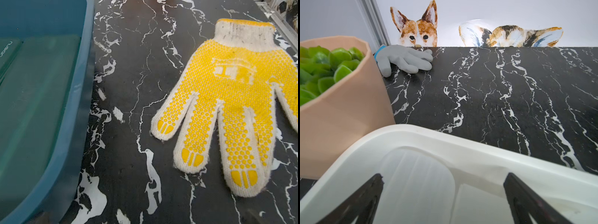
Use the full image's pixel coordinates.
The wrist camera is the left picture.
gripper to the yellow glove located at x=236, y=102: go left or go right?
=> Going by the photo, right.
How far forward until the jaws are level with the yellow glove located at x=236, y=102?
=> 4.8 in ahead.
